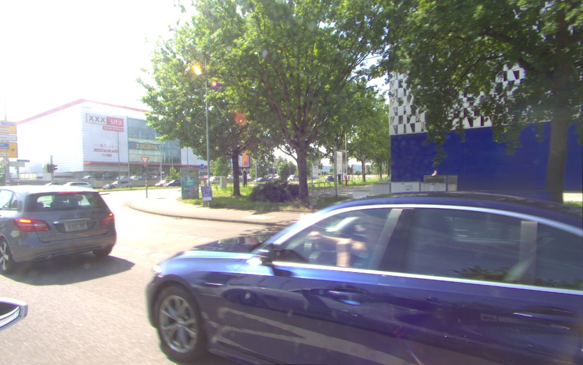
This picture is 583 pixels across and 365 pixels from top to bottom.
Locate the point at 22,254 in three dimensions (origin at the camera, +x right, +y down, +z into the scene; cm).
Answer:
(-456, 107, 503)

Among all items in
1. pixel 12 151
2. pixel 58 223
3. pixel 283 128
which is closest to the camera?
pixel 58 223

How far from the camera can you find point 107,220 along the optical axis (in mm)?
6251

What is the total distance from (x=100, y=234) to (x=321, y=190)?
25.7 metres

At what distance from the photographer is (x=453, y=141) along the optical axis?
24.2 metres

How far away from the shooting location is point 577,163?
2030cm

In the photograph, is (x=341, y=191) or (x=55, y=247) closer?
(x=55, y=247)

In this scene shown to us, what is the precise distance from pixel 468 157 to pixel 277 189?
15.5 meters

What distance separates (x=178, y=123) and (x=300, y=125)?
52.2 feet

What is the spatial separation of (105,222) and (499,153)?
2576 centimetres

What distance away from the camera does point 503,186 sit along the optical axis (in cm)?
1047

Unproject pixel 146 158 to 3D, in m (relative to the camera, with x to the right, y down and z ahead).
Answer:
(-13.98, -2.78, 28.74)

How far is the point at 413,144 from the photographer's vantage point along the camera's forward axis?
25.8m

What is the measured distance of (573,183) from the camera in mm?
20423

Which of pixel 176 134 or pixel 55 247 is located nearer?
pixel 55 247

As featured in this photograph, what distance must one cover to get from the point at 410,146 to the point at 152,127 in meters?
21.4

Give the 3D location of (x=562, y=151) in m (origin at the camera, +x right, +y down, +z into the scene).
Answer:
(9.13, -1.20, 10.05)

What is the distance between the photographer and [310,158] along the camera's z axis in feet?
111

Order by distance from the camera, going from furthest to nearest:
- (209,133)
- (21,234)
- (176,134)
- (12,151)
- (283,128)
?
1. (12,151)
2. (176,134)
3. (209,133)
4. (283,128)
5. (21,234)

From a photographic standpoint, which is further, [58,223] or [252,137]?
[252,137]

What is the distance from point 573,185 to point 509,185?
1545cm

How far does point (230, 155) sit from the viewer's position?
26.2 m

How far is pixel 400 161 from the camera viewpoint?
86.6 ft
